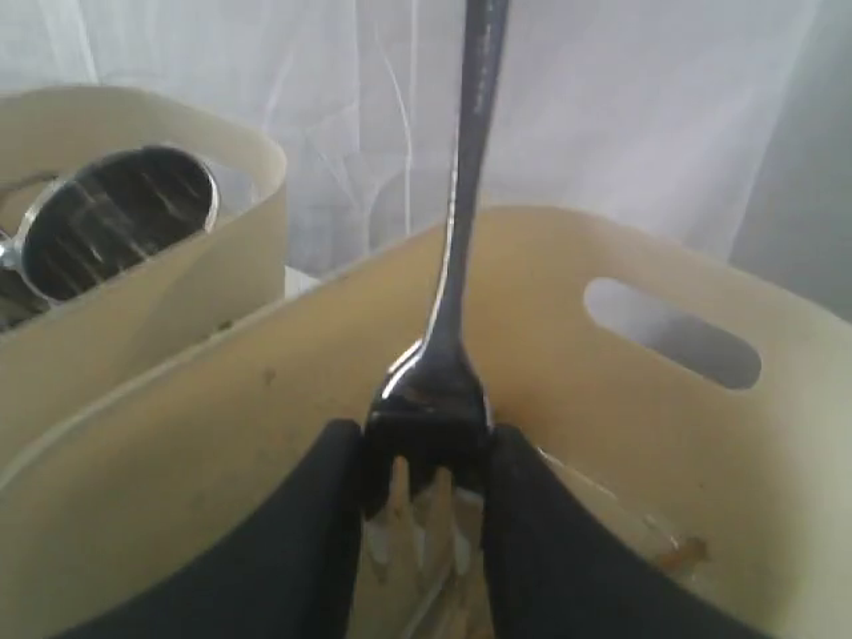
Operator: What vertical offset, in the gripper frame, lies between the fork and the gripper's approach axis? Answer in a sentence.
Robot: Nudge it 0.5 inches up.
